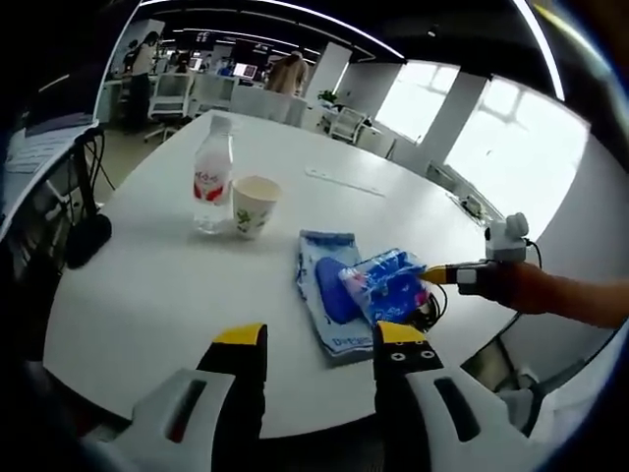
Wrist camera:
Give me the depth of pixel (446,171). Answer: 2.55 m.
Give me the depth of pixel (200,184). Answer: 0.23 m.
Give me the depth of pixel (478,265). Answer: 0.24 m.
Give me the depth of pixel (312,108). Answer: 2.92 m.
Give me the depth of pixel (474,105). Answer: 1.97 m.
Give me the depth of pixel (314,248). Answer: 0.34 m.
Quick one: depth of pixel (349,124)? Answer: 3.16 m.
